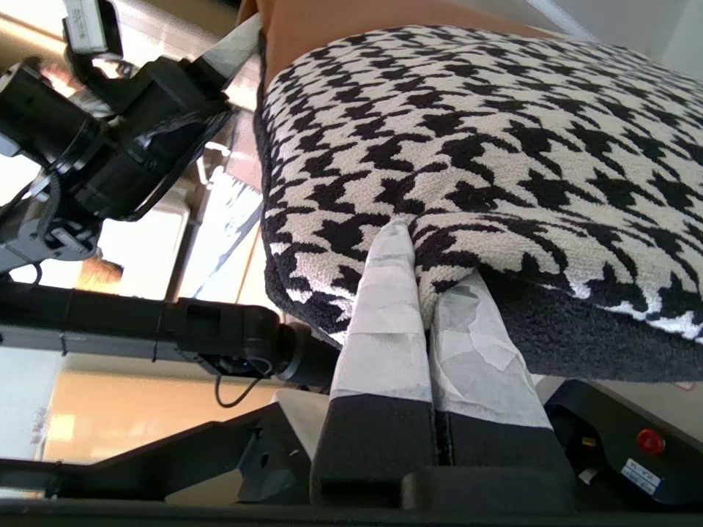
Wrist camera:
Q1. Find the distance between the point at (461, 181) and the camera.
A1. 17.0cm, roughly.

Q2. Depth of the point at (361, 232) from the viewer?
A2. The camera is 15.7cm from the point at (361, 232).

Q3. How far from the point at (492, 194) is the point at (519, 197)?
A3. About 1.0cm apart.

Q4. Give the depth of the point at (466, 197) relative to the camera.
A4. Looks like 16.5cm.

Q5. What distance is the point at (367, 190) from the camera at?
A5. It's roughly 17.1cm from the lens.

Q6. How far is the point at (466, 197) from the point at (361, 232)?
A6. I get 4.0cm.

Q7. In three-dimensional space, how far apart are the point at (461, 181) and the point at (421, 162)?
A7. Somewhere around 1.8cm.

